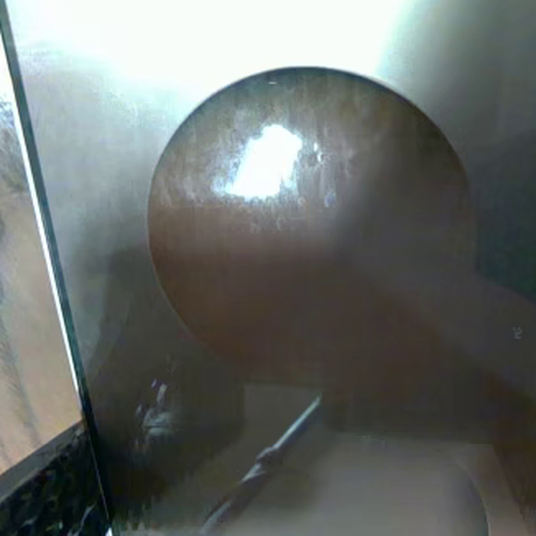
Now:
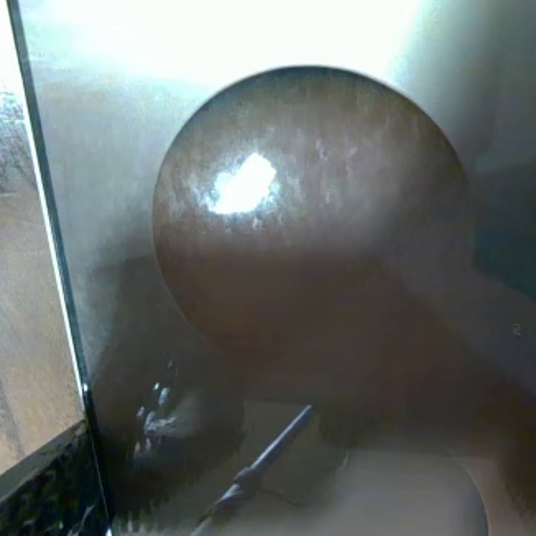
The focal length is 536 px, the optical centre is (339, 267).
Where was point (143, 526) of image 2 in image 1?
moved
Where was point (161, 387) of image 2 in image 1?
moved
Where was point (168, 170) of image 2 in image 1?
moved
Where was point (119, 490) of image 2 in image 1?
on the gripper
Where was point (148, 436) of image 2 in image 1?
moved
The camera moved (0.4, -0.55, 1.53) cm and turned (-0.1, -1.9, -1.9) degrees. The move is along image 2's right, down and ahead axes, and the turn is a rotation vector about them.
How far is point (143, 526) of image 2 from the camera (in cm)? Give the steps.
In image 1: it moved, so can't triangulate
Estimated depth ~ 9.2 cm
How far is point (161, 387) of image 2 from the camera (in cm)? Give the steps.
In image 1: it moved, so can't triangulate
Estimated depth ~ 8.7 cm
